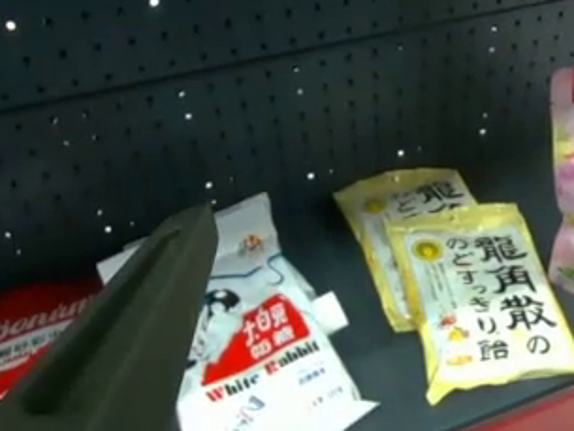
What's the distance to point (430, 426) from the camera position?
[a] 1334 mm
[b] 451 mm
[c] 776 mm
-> [b] 451 mm
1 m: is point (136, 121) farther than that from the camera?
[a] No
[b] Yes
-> [a] No
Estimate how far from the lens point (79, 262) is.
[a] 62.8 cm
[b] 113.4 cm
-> [a] 62.8 cm
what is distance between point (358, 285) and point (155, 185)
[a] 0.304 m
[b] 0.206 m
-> [b] 0.206 m
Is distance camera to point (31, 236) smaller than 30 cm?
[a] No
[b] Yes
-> [a] No
